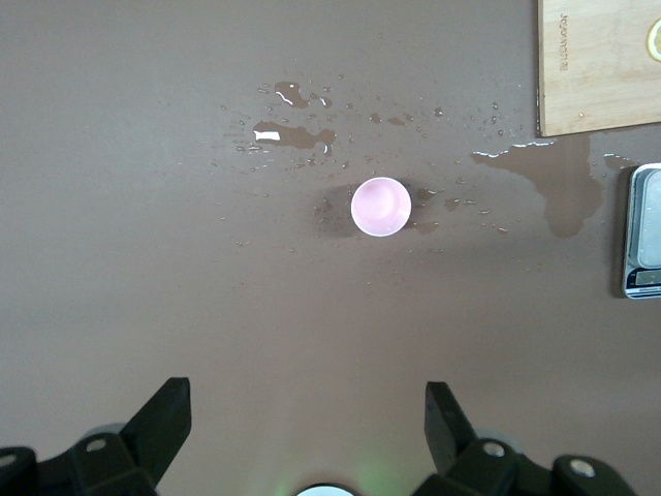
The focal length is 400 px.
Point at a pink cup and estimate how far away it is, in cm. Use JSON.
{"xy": [380, 205], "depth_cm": 56.0}
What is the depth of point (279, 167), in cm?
58.5
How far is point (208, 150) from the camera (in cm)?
57.8
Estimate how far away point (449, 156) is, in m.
0.581
